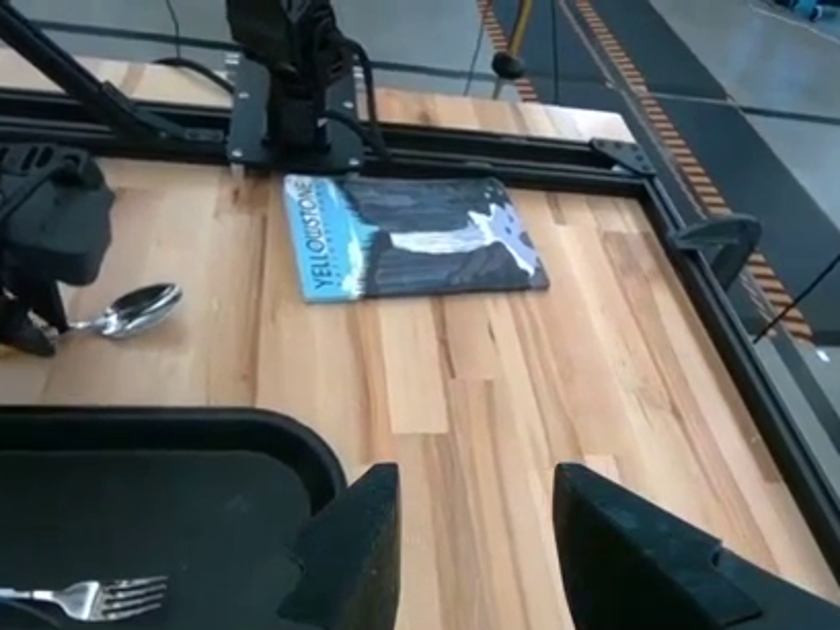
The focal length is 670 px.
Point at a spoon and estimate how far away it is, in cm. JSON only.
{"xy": [142, 308], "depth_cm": 48.1}
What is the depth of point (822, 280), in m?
2.204
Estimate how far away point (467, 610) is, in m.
0.392
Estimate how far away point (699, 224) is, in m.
0.639
